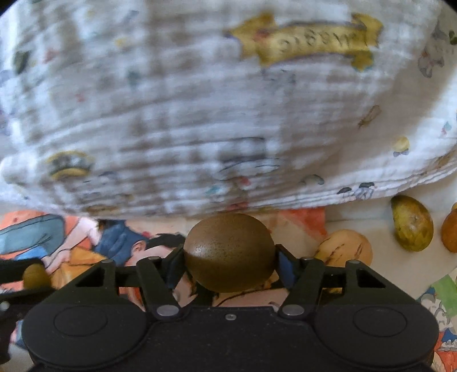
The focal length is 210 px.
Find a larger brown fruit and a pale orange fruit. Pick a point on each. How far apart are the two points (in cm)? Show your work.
Larger brown fruit: pixel (230, 252), depth ≈ 11.2 cm
Pale orange fruit: pixel (347, 251), depth ≈ 13.8 cm
Difference in the image plane ≈ 8.7 cm
Depth difference = 13.8 - 11.2 = 2.6 cm
Total distance = sqrt(difference in the image plane^2 + depth difference^2) = sqrt(8.7^2 + 2.6^2) = 9.1 cm
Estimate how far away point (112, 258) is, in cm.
15.9
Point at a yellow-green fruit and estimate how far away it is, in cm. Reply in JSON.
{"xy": [412, 224], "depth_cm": 17.6}
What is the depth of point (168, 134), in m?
0.099
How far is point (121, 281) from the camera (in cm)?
8.2
